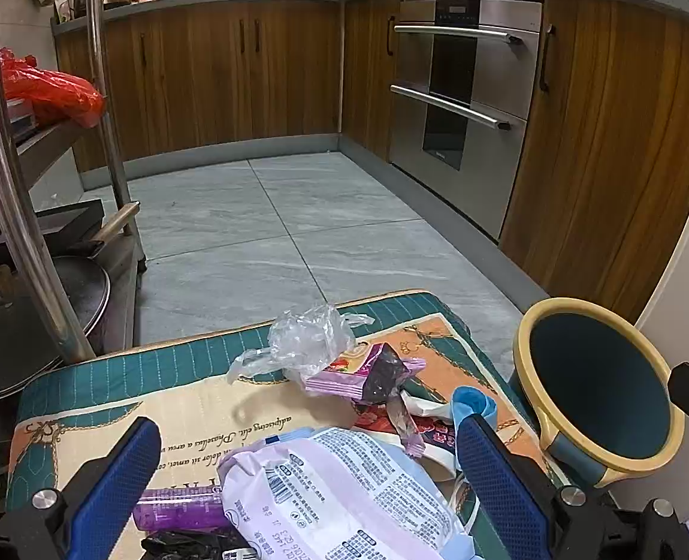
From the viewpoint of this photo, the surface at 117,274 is 65.5 cm away.
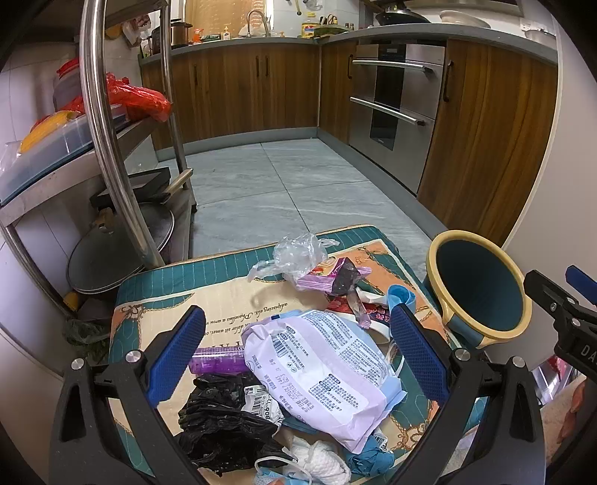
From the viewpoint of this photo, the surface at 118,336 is 25.4 cm away.
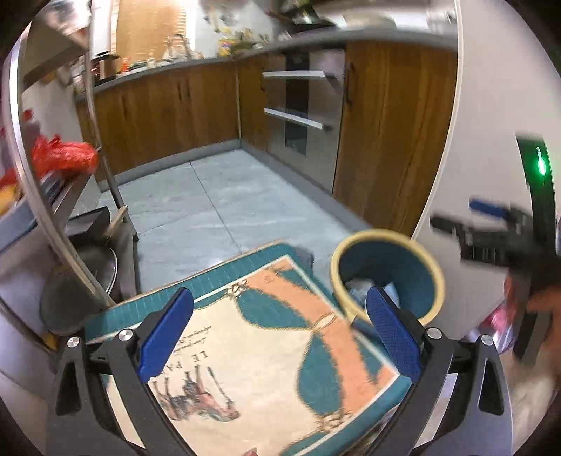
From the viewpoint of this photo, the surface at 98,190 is 117.9 cm away.
